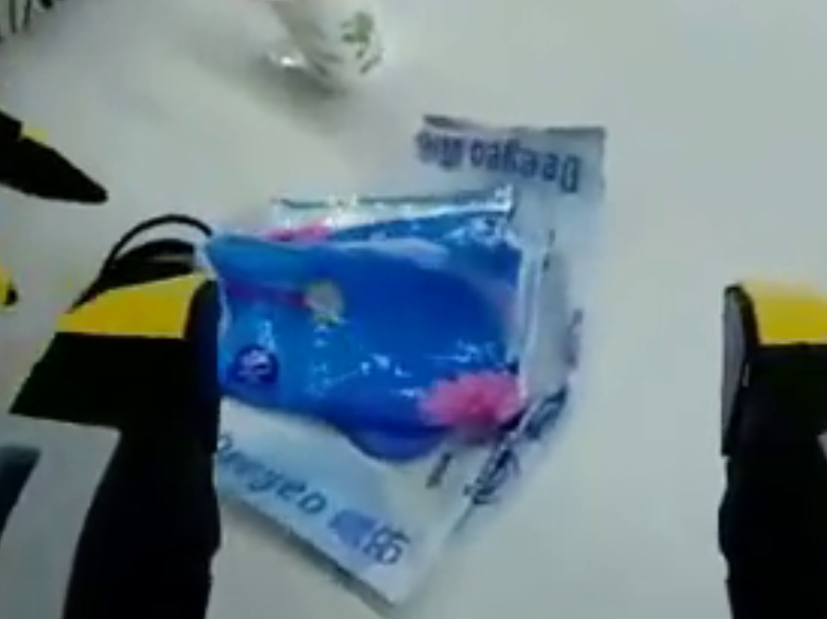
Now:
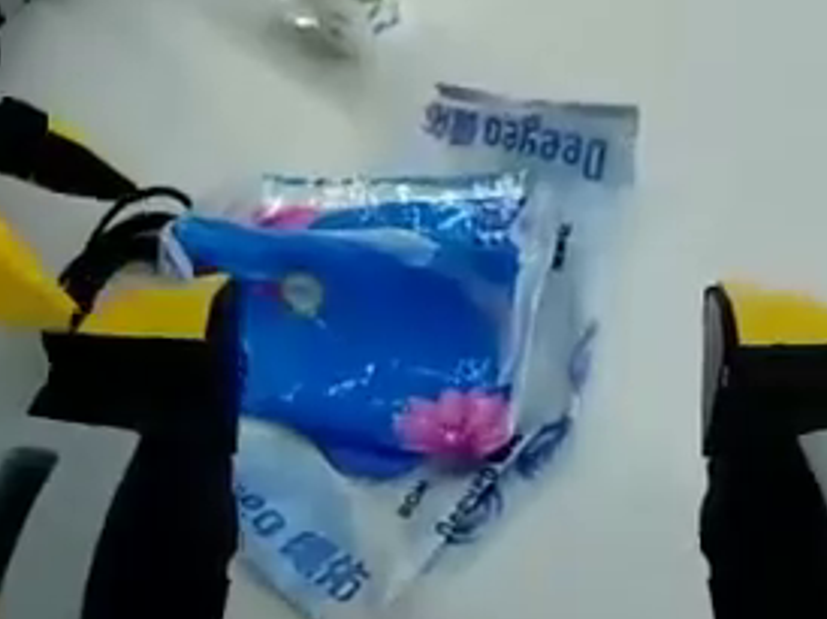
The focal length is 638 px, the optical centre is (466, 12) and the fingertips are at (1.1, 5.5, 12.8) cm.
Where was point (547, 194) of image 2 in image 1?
[533, 205]
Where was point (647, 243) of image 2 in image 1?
[618, 246]
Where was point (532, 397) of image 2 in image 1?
[536, 373]
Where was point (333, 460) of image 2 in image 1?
[362, 444]
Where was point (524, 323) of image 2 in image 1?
[527, 311]
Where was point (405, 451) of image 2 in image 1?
[431, 426]
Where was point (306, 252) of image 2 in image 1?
[326, 261]
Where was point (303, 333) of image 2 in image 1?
[326, 333]
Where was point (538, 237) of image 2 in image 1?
[531, 240]
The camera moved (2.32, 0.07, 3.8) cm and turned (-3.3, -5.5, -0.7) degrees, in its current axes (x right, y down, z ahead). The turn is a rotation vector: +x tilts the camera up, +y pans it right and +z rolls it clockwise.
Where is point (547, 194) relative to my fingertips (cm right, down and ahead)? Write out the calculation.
Same point in image 1: (533, 205)
Lens distortion: small
With the camera's turn undone = (533, 205) rotated by (3.3, 5.5, 0.7) degrees = (592, 169)
Shift in x = 592 - 547 = 45 px
Pixels from centre = 592 - 466 = 126 px
Depth = (focal length * move right - pixels from centre * move ahead) / shift = (638 * 2.32 - 126 * 3.8) / 45 = (1480.16 - 478.8) / 45 = 1001.36 / 45 = 22.3 cm
Right of the camera ~ 2.9 cm
Down from the camera ~ 6.6 cm
From the fingertips = (right, down, depth) - fingertips = (2.9, 6.6, 22.3) - (1.1, 5.5, 12.8) = (1.8, 1.1, 9.5) cm
Would the fingertips close on that exact spot? no
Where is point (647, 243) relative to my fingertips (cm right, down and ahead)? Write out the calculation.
Same point in image 1: (618, 246)
Lens distortion: significant, but it mostly cancels in the depth
With the camera's turn undone = (618, 246) rotated by (3.3, 5.5, 0.7) degrees = (678, 213)
Shift in x = 678 - 647 = 31 px
Pixels from centre = 678 - 466 = 212 px
Depth = (focal length * move right - pixels from centre * move ahead) / shift = (638 * 2.32 - 212 * 3.8) / 31 = (1480.16 - 805.6) / 31 = 674.56 / 31 = 21.8 cm
Right of the camera ~ 6.7 cm
Down from the camera ~ 8.5 cm
From the fingertips = (right, down, depth) - fingertips = (6.7, 8.5, 21.8) - (1.1, 5.5, 12.8) = (5.6, 3.0, 9.0) cm
Would the fingertips close on that exact spot? no
